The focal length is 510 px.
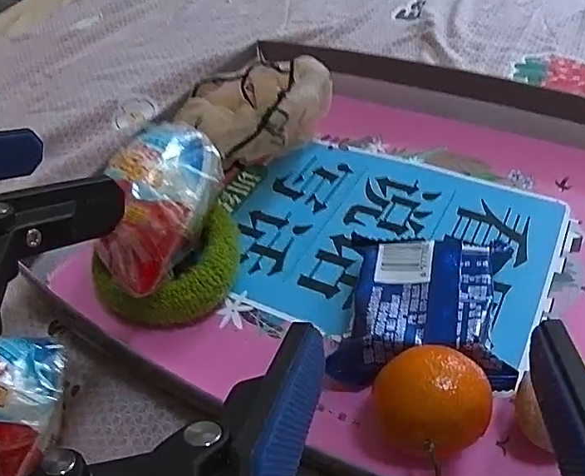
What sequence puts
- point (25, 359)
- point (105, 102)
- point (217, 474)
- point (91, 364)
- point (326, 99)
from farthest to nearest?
1. point (105, 102)
2. point (326, 99)
3. point (91, 364)
4. point (25, 359)
5. point (217, 474)

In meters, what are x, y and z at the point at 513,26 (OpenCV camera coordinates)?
(0.175, -0.175, 0.364)

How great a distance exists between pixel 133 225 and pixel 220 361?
6.6cm

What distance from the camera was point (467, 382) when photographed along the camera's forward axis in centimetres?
14.6

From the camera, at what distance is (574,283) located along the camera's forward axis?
198 millimetres

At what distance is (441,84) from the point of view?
0.952 feet

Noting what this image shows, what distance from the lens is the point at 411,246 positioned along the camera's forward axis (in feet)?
0.65

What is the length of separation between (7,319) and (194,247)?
12.7cm

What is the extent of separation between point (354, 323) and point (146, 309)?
0.301 feet

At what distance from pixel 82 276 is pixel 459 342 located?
19.2 centimetres

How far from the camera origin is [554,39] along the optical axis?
344mm

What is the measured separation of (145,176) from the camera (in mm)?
207

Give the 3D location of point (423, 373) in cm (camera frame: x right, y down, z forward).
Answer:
(3.9, 4.2, 15.1)

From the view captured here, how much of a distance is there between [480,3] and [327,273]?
31.2 cm

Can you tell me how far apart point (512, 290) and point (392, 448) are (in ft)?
0.28

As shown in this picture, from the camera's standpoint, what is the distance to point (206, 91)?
11.96 inches

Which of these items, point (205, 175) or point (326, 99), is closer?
point (205, 175)

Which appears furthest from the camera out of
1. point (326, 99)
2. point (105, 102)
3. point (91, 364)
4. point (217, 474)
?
point (105, 102)

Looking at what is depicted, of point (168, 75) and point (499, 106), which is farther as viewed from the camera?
point (168, 75)

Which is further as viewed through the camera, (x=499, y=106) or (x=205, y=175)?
(x=499, y=106)

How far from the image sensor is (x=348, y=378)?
0.612 ft

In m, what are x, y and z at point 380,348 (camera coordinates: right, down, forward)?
(0.030, 0.039, 0.174)

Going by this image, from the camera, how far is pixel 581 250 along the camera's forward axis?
208 millimetres
